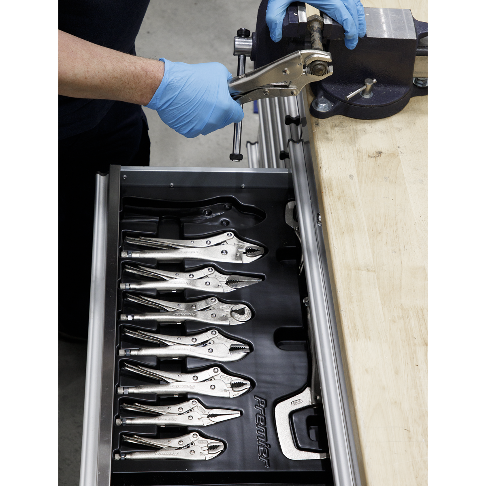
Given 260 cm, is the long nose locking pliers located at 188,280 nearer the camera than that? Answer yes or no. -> yes
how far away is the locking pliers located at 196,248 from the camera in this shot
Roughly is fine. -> about 125 cm
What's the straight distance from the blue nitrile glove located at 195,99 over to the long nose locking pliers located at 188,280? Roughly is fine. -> about 29 cm
